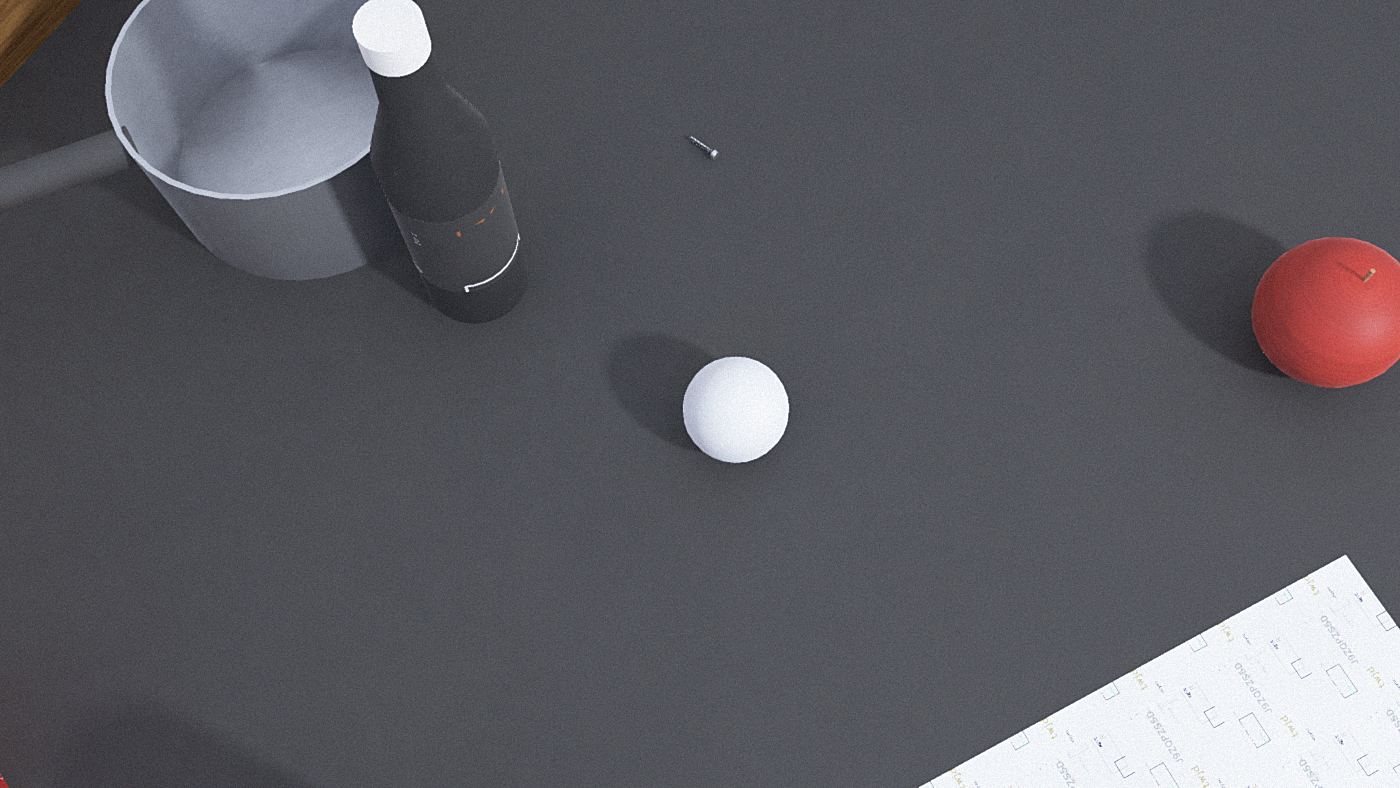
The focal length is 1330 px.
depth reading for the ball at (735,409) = 68.6 cm
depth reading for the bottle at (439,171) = 63.0 cm
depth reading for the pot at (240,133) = 81.5 cm
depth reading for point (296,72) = 83.2 cm
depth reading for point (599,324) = 76.7 cm
